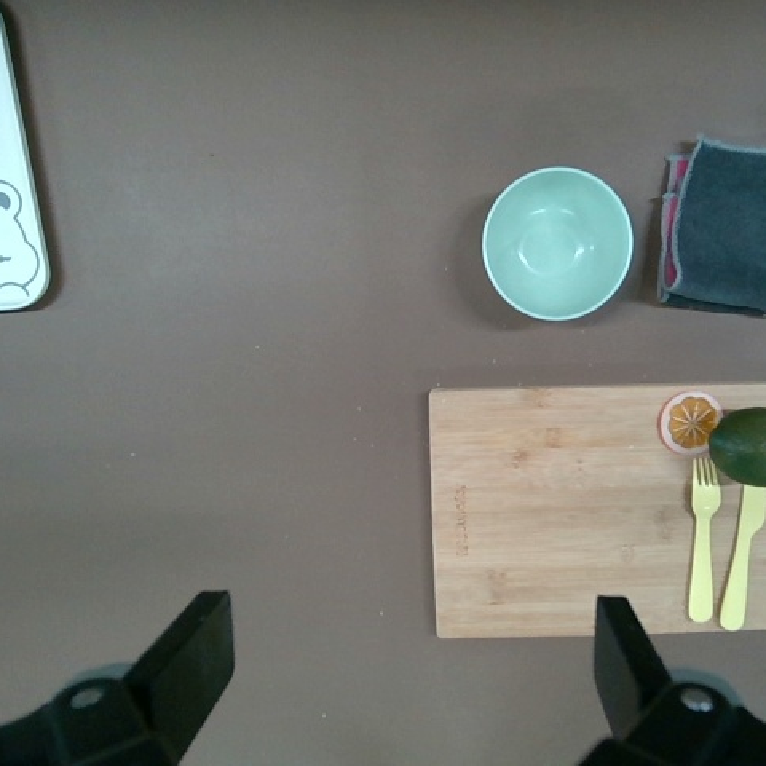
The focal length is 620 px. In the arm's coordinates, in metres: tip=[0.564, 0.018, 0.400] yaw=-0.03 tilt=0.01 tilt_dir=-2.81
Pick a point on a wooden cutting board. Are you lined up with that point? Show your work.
Wooden cutting board: pixel (560, 493)
Where the gripper would land: (450, 400)
Offset right in the picture ≈ 0.099 m
Offset up in the picture ≈ -0.088 m
Picture right, in the arm's axes = (cos(yaw), sin(yaw)) = (cos(-0.03), sin(-0.03)) = (1.000, -0.030)
Picture up, in the arm's axes = (-sin(yaw), cos(yaw)) = (0.030, 1.000)
Move = offset right * picture right + offset up * picture up = 0.099 * (1.000, -0.030) + (-0.088) * (0.030, 1.000) = (0.096, -0.091) m
Target = tip + move = (0.564, 0.018) + (0.096, -0.091) = (0.660, -0.073) m
Distance to move = sqrt(0.096^2 + (-0.091)^2) = 0.132 m
Lined up (within 0.02 m)? 0.132 >= 0.02, so no
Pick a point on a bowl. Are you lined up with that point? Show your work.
Bowl: pixel (557, 240)
Where the gripper would land: (450, 400)
Offset right in the picture ≈ 0.094 m
Offset up in the picture ≈ 0.137 m
Picture right, in the arm's axes = (cos(yaw), sin(yaw)) = (cos(-0.03), sin(-0.03)) = (1.000, -0.030)
Picture up, in the arm's axes = (-sin(yaw), cos(yaw)) = (0.030, 1.000)
Move = offset right * picture right + offset up * picture up = 0.094 * (1.000, -0.030) + 0.137 * (0.030, 1.000) = (0.098, 0.134) m
Target = tip + move = (0.564, 0.018) + (0.098, 0.134) = (0.662, 0.152) m
Distance to move = sqrt(0.098^2 + 0.134^2) = 0.166 m
Lined up (within 0.02 m)? 0.166 >= 0.02, so no
